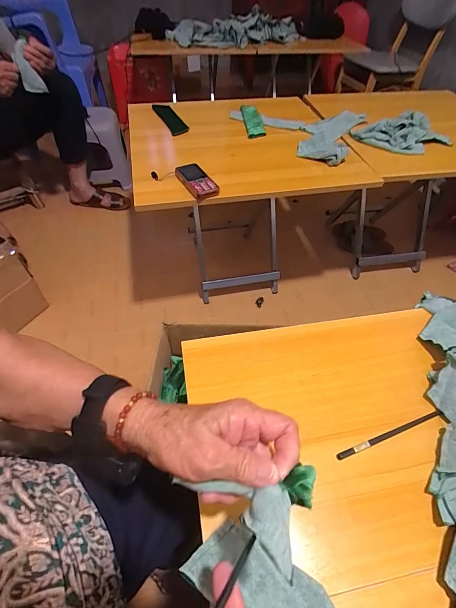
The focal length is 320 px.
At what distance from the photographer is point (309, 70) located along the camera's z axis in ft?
6.682

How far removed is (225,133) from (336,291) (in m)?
0.726

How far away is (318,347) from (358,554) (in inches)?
9.18

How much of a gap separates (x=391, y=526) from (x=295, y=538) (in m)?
0.102

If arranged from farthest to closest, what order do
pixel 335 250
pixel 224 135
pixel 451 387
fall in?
pixel 335 250 > pixel 224 135 > pixel 451 387

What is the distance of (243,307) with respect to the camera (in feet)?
4.075

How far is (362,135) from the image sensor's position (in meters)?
0.913

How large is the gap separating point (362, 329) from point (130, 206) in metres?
1.388

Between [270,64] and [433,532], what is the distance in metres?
2.377

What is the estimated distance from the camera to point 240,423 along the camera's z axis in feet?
0.831

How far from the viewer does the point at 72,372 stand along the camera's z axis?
0.963 feet

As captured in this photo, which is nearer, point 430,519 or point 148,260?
point 430,519

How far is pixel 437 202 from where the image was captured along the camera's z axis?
150.2 centimetres

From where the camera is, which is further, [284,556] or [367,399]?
[367,399]

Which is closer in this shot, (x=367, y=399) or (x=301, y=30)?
(x=367, y=399)

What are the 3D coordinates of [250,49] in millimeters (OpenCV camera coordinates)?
(120, -1380, 1726)

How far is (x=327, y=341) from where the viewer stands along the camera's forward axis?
1.527ft

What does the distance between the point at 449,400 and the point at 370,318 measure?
0.149 m

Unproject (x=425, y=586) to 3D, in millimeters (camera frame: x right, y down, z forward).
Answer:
(184, 262, 296)

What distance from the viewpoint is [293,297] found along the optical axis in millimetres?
1267

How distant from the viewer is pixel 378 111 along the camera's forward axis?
46.63 inches

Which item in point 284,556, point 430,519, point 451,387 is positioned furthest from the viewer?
point 451,387

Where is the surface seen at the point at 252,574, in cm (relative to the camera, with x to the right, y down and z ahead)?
(2.2, 25.1, 29.6)
